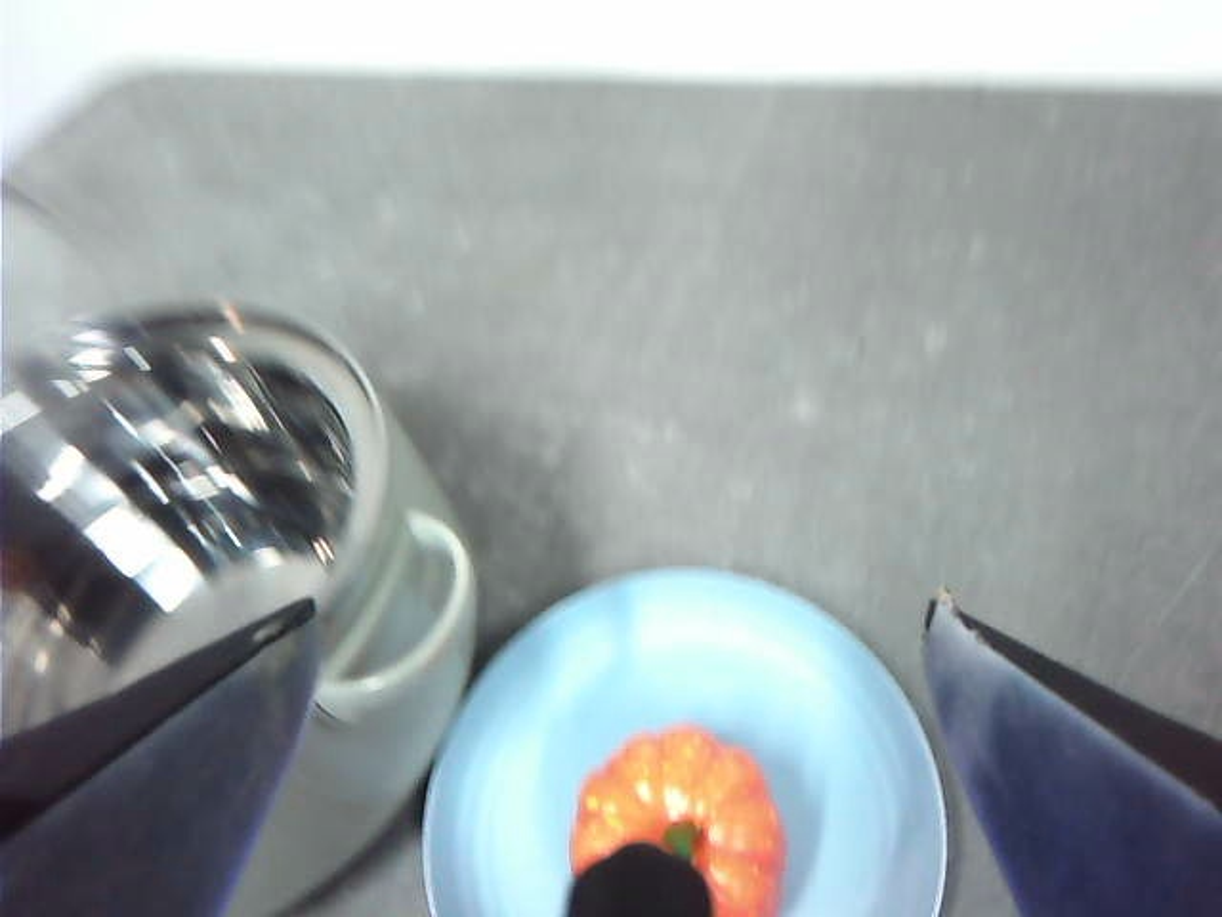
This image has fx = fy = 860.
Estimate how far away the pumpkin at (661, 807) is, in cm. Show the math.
Actual size: about 7.2 cm
Endpoints: (585, 783), (784, 846)
Apparent size = sqrt((784 - 585)^2 + (846 - 783)^2) = 209 px
Distance = focal length * actual size / apparent size = 860 * 7.2 / 209 = 29.6 cm
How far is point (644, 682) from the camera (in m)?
0.388
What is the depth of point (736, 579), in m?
0.387
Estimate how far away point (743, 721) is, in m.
0.370
